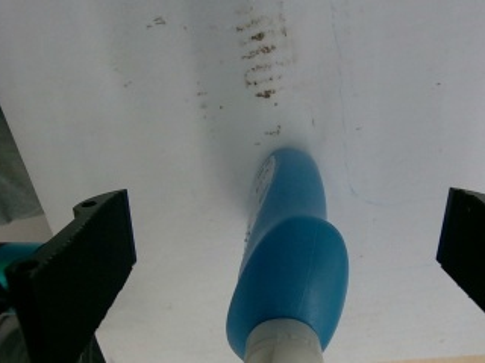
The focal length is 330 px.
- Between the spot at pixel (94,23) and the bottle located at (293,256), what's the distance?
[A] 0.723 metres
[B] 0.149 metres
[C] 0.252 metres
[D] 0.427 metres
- C
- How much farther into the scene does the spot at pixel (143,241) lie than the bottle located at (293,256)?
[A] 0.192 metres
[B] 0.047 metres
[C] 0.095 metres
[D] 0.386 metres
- A
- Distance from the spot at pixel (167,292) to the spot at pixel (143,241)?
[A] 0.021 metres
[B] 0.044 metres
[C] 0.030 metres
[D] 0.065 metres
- D
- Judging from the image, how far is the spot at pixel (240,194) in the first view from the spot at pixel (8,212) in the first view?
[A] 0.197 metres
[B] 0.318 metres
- B
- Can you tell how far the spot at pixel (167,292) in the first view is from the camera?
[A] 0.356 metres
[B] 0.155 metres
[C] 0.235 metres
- A
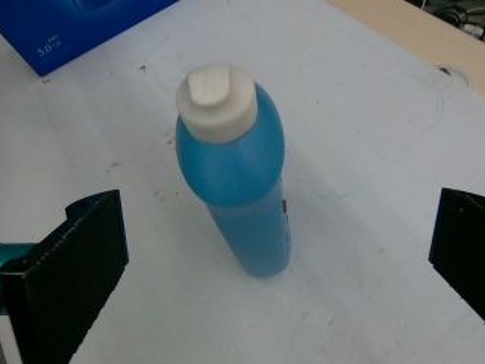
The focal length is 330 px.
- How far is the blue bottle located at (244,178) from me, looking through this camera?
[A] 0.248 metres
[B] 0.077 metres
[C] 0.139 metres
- C
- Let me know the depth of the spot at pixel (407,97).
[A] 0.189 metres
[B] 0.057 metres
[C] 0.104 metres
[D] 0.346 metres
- D
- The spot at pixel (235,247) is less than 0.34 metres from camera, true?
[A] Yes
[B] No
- A
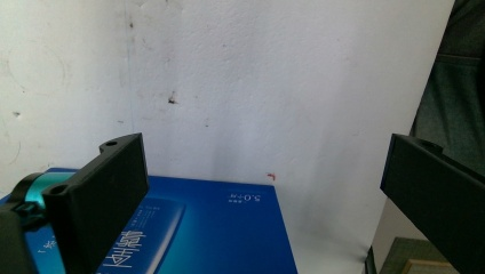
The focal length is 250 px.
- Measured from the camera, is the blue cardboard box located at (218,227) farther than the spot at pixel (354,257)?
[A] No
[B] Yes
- A
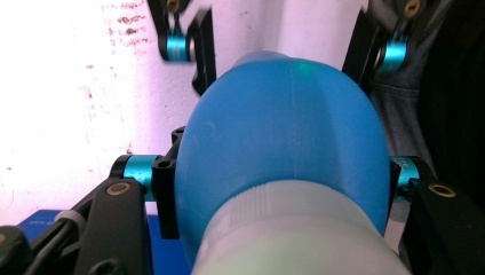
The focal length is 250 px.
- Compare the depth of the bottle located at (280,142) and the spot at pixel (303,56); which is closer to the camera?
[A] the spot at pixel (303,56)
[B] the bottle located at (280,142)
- B
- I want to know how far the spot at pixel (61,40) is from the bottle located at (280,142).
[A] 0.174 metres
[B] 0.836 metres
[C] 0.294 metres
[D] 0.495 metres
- C
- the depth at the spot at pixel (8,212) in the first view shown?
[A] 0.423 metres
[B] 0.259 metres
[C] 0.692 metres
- A
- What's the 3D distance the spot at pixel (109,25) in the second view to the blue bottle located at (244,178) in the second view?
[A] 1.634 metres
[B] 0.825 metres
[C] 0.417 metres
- C
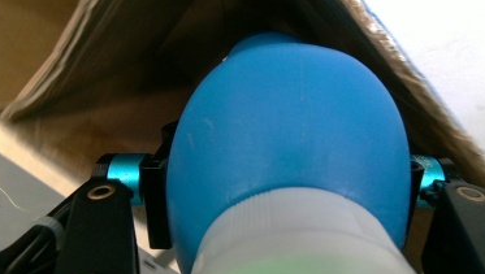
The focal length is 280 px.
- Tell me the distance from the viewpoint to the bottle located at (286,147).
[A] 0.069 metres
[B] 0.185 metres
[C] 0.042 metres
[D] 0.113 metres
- A
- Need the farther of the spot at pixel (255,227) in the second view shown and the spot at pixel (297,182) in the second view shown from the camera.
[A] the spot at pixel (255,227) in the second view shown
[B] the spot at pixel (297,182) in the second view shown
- B
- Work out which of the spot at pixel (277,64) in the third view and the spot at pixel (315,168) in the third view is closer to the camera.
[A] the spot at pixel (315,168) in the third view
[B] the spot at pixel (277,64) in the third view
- B
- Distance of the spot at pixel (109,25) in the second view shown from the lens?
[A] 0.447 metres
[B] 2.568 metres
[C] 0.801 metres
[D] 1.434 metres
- A
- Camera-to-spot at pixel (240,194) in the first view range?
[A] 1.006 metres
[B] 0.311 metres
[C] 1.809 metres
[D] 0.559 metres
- B
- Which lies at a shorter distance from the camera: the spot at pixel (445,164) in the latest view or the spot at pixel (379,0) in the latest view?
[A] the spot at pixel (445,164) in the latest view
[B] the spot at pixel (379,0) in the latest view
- A
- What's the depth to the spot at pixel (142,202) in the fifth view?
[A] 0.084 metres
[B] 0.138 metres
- A
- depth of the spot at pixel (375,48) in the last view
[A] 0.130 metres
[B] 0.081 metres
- B
